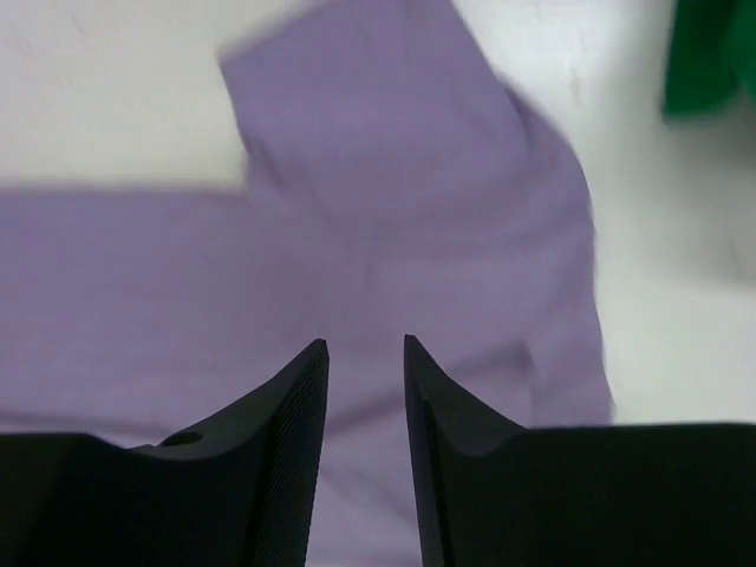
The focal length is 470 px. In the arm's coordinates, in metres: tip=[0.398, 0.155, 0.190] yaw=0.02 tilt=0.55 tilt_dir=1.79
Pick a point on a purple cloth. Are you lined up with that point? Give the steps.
Purple cloth: pixel (414, 203)
Where the gripper would land: (404, 233)
Error right in the picture ≈ 0.006 m
Error up in the picture ≈ 0.019 m
Picture right, in the arm's axes = (cos(yaw), sin(yaw)) = (cos(0.02), sin(0.02)) = (1.000, 0.020)
Picture up, in the arm's axes = (-sin(yaw), cos(yaw)) = (-0.020, 1.000)
Move = error right × picture right + error up × picture up = 0.006 × (1.000, 0.020) + 0.019 × (-0.020, 1.000) = (0.006, 0.019) m
Goal = tip + move = (0.398, 0.155) + (0.006, 0.019) = (0.404, 0.174) m
Distance to move = √(0.006² + 0.019²) = 0.01992 m
Lined up (within 0.02 m)? 0.01992 < 0.02, so yes
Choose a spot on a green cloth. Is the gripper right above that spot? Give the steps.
Green cloth: pixel (712, 52)
Where the gripper would land: (404, 233)
Error right in the picture ≈ 0.169 m
Error up in the picture ≈ 0.102 m
Picture right, in the arm's axes = (cos(yaw), sin(yaw)) = (cos(0.02), sin(0.02)) = (1.000, 0.020)
Picture up, in the arm's axes = (-sin(yaw), cos(yaw)) = (-0.020, 1.000)
Move = error right × picture right + error up × picture up = 0.169 × (1.000, 0.020) + 0.102 × (-0.020, 1.000) = (0.167, 0.105) m
Goal = tip + move = (0.398, 0.155) + (0.167, 0.105) = (0.565, 0.260) m
Distance to move = √(0.167² + 0.105²) = 0.197 m
Lined up (within 0.02 m)? 0.197 ≥ 0.02, so no
